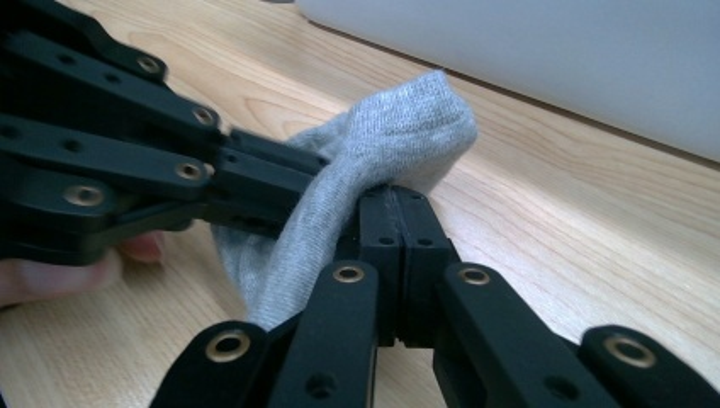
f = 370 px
distance from camera to pixel (389, 238)? (Unit: centimetres) 7.6 centimeters
distance from camera to pixel (455, 335)? (Unit: centimetres) 6.6 centimeters
From this vantage point, how far off is pixel (423, 50)? (Unit: centimetres) 18.0 centimeters
Where along the depth axis is pixel (145, 116), counting from the camera? (Unit: centimetres) 9.5 centimeters
Depth reading at pixel (73, 116)? (Unit: centimetres) 9.3 centimeters
I'd like the distance from the camera to pixel (68, 374). (Unit: centimetres) 11.8 centimeters
